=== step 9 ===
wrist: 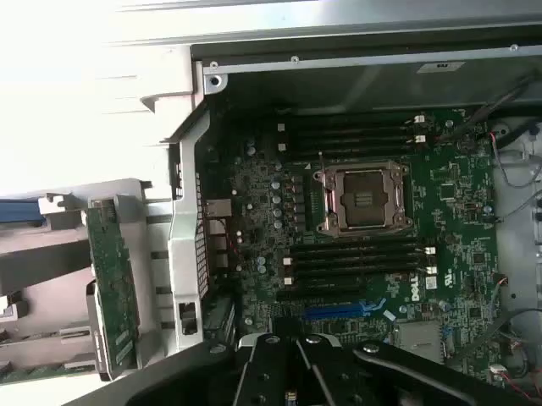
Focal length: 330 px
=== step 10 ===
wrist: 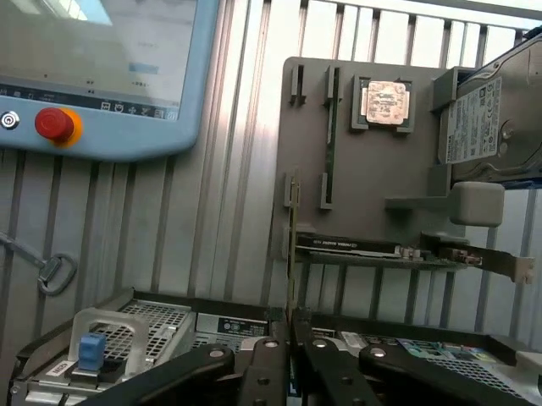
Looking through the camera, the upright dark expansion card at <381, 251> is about 28.1 cm away.
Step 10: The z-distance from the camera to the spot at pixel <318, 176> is 35.0 cm.
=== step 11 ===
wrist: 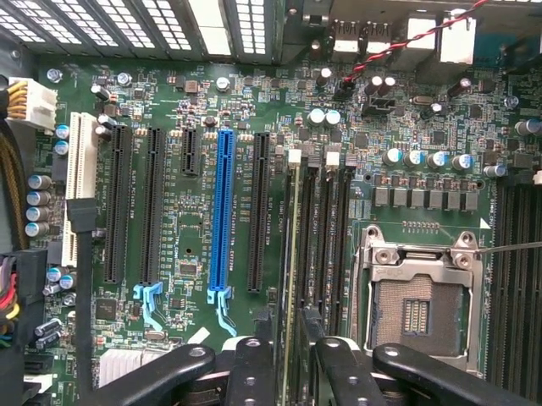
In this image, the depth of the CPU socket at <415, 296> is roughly 19.3 cm.
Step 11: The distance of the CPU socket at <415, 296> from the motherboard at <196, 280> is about 12.8 cm.
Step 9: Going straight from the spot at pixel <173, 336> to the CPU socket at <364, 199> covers 25.8 cm.
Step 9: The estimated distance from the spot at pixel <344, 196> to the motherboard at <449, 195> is 11.5 cm.
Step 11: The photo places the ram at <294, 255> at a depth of 19.0 cm.
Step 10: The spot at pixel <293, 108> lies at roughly 35.2 cm from the camera.
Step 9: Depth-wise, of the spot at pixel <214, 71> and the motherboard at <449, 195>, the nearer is the spot at pixel <214, 71>.
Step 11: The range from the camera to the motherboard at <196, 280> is 19.6 cm.
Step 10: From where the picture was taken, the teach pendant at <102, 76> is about 31.9 cm away.
